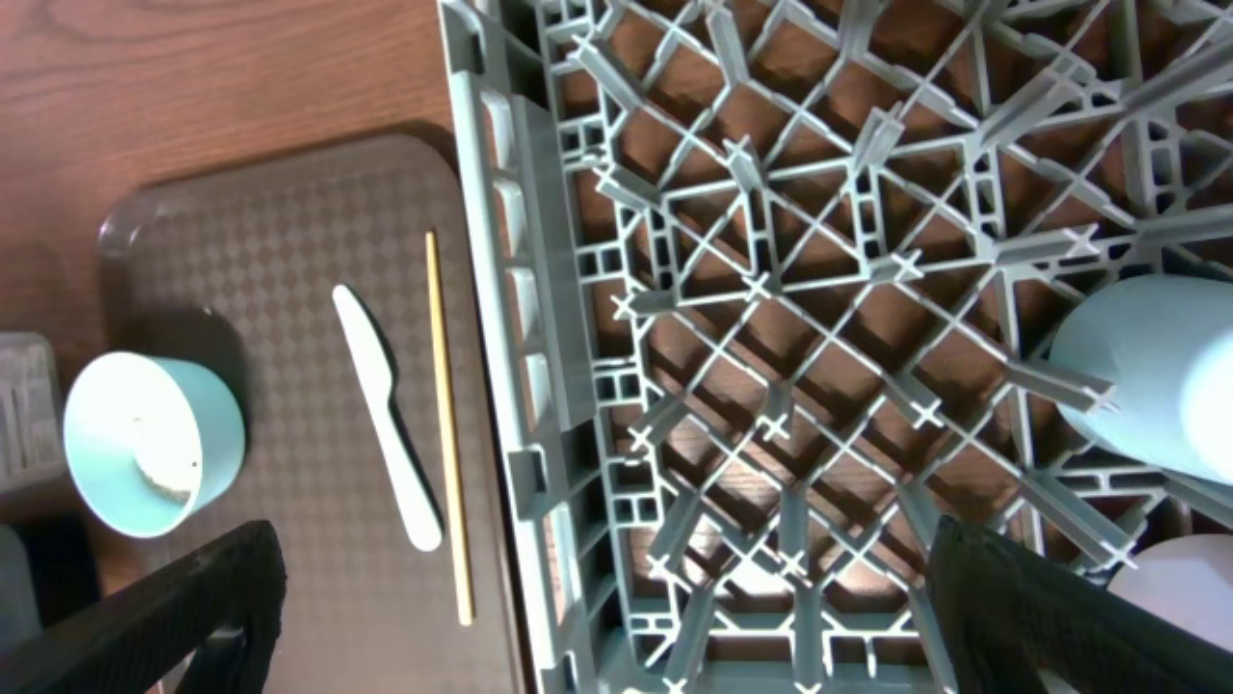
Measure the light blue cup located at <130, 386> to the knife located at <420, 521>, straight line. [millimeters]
~221 millimeters
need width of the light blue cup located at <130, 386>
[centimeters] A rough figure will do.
~12 centimeters
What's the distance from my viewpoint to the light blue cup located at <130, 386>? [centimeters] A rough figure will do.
~41 centimeters
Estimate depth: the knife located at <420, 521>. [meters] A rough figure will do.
~0.39 meters
